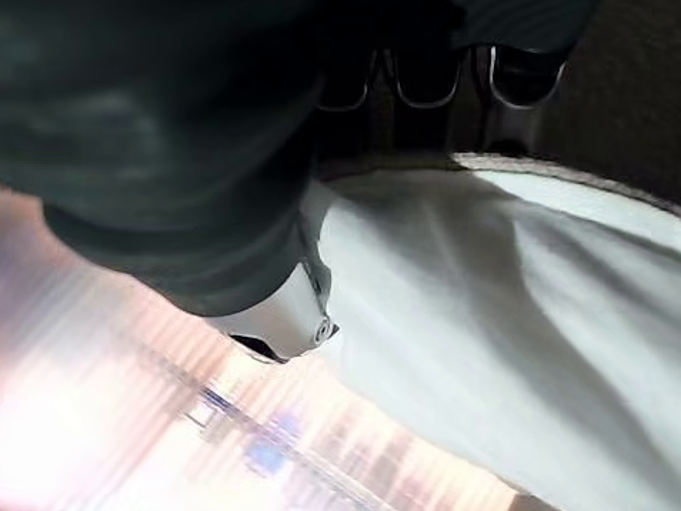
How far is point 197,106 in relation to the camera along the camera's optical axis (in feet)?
0.374

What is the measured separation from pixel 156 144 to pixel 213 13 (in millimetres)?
33

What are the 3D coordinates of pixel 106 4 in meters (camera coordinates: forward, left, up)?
(0.092, 0.044, 0.046)

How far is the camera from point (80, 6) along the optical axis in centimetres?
9.2

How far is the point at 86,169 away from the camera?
0.391 feet

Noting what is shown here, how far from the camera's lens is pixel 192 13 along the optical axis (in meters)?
0.100

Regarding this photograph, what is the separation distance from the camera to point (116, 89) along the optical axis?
103mm

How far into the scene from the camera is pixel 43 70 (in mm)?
99

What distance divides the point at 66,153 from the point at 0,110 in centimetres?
1.5

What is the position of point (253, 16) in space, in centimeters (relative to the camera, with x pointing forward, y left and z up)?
(11.1, 2.0, 5.3)

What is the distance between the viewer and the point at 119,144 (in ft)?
0.377

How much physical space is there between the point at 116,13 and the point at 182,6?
12mm

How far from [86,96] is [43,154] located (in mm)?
26

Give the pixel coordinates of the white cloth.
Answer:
(606, 360)

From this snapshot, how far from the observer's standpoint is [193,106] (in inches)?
4.47
